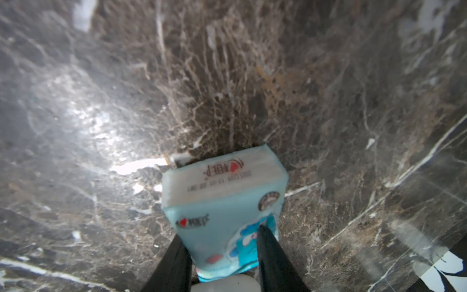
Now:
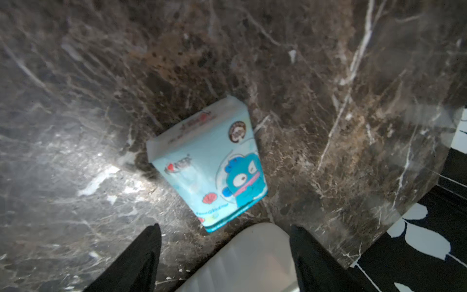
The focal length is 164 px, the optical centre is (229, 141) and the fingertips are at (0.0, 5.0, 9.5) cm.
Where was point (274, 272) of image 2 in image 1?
out of view
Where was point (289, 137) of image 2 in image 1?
[320, 209]
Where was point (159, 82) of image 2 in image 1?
[259, 106]
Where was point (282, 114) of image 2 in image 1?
[329, 187]
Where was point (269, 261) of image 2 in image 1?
out of view
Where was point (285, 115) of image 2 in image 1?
[330, 189]
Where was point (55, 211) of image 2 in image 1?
[75, 173]
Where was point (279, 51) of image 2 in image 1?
[364, 134]
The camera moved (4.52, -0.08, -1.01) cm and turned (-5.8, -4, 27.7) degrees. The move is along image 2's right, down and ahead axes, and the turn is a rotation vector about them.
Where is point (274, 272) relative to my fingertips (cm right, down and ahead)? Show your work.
In image 1: out of view, so can't triangulate
Estimated depth ≈ 13.1 cm
Right of the camera ≈ 3.6 cm
Down from the camera ≈ 9.8 cm
Offset = (right, down, depth) - fingertips = (3.6, 9.8, 13.1) - (0.0, 5.0, 9.5) = (3.6, 4.8, 3.6) cm
Between the fingers? no
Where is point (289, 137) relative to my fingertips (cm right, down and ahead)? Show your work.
In image 1: (320, 209)
Lens distortion: small
Corrected for the turn = (320, 209) rotated by (5.8, 4, -27.7) degrees = (351, 140)
Parallax in x = 351 - 289 = 62 px
Pixels from centre = 351 - 229 = 122 px
Depth = (focal length * move right - pixels from centre * move ahead) / parallax = (164 * 4.52 - 122 * (-1.01)) / 62 = (741.28 - (-123.22)) / 62 = 864.5 / 62 = 13.9 cm
Right of the camera = (x - centre x) * depth / focal length = (289 - 229) * 13.9 / 164 = 5.1 cm
Down from the camera = (y - centre y) * depth / focal length = (137 - 141) * 13.9 / 164 = -0.3 cm
Offset = (right, down, depth) - fingertips = (5.1, -0.3, 13.9) - (0.0, 5.0, 9.5) = (5.1, -5.3, 4.4) cm
Between the fingers? no
